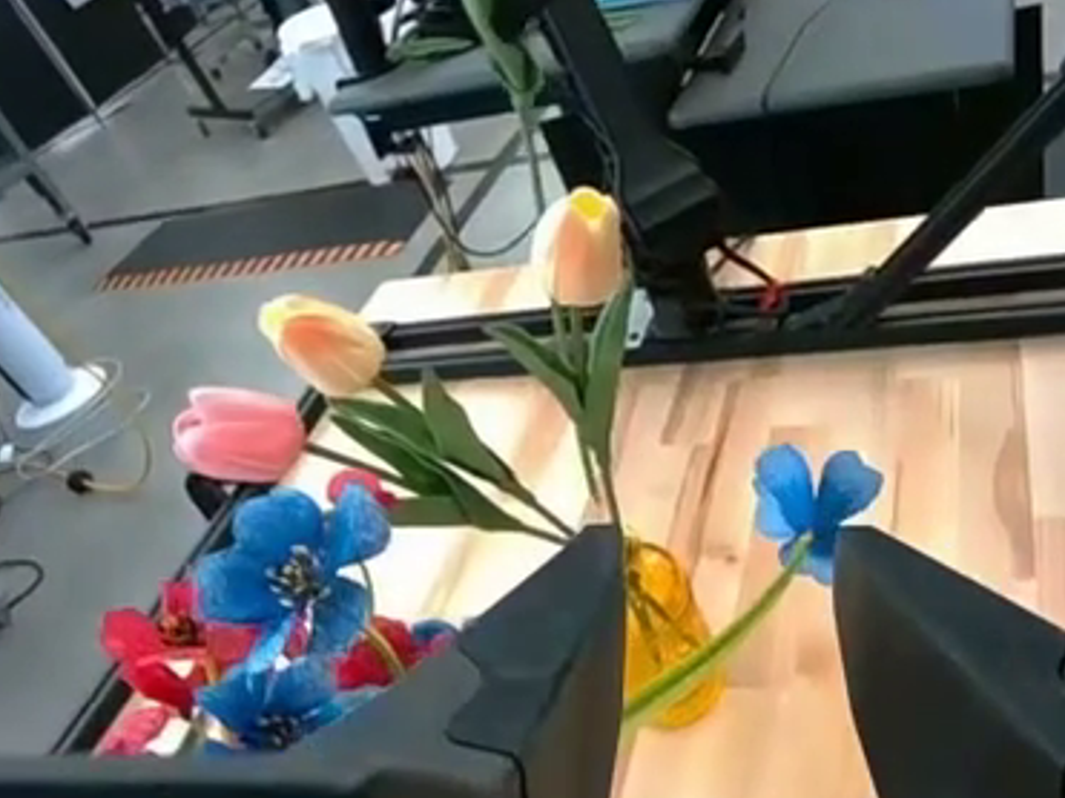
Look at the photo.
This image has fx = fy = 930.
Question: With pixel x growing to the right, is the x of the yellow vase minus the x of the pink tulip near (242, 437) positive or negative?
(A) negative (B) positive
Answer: B

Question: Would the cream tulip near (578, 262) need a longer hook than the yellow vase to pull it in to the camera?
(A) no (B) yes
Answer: A

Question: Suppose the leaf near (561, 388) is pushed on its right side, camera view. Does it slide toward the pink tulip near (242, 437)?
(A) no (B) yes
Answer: B

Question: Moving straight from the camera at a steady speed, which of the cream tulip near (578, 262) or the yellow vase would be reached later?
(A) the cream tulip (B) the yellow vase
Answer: B

